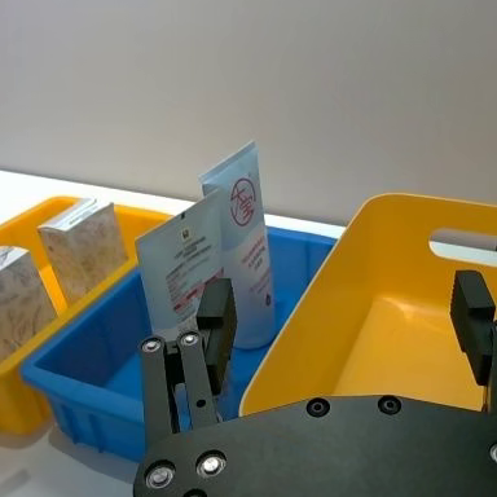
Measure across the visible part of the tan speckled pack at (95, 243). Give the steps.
Real size ≈ 6.7 cm
Opposite edges: (50, 263), (121, 232)
Apparent size = √((121 − 50)² + (263 − 232)²) = 77 px
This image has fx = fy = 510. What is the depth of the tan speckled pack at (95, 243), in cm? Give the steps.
Distance = focal length × real size ÷ apparent size = 510 × 6.7 ÷ 77 = 44.4 cm
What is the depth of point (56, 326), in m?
0.375
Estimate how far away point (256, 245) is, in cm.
41.0
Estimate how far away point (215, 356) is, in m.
0.156
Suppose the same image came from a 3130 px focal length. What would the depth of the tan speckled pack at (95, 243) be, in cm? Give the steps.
Distance = focal length × real size ÷ apparent size = 3130 × 6.7 ÷ 77 = 272.4 cm
